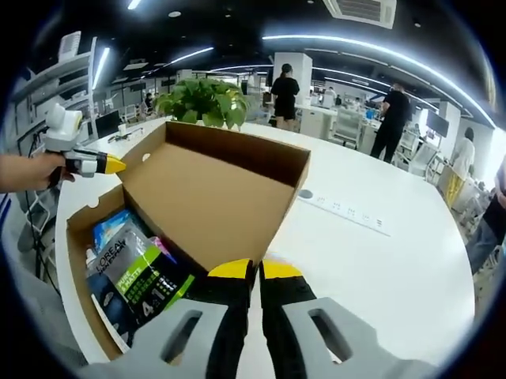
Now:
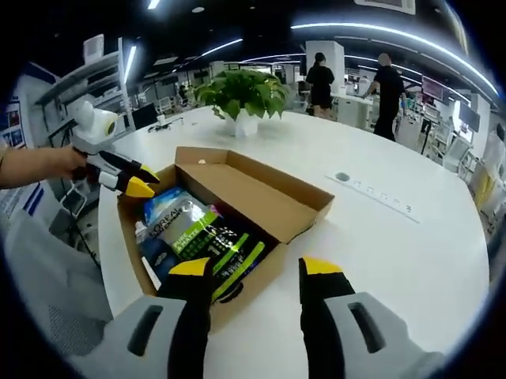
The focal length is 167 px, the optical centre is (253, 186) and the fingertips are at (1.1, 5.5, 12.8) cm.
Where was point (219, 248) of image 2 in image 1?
[163, 291]
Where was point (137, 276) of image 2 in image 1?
[88, 318]
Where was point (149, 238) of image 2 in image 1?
[96, 273]
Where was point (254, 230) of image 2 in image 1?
[200, 272]
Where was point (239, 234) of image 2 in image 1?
[184, 276]
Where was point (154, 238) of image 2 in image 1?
[100, 274]
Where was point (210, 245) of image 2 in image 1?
[154, 287]
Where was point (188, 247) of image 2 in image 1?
[132, 289]
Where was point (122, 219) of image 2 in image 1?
[70, 247]
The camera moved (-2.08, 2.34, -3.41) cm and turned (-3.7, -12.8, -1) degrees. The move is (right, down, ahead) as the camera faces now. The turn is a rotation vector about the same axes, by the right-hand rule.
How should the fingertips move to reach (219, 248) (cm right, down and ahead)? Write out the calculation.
In image 1: (163, 291)
Lens distortion: too large to triangulate
Depth by eye ≈ 18.0 cm
Right of the camera ≈ -3.9 cm
Down from the camera ≈ 7.1 cm
Offset = (right, down, depth) − fingertips = (-3.9, 7.1, 18.0) − (1.1, 5.5, 12.8) = (-5.0, 1.6, 5.2) cm
Between the fingers? no
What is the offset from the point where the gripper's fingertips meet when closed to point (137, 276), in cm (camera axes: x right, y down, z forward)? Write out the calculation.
In image 1: (88, 318)
Lens distortion: too large to triangulate
Depth by eye ≈ 13.6 cm
Right of the camera ≈ -13.2 cm
Down from the camera ≈ 10.3 cm
Offset = (right, down, depth) − fingertips = (-13.2, 10.3, 13.6) − (1.1, 5.5, 12.8) = (-14.3, 4.8, 0.8) cm
Between the fingers? no
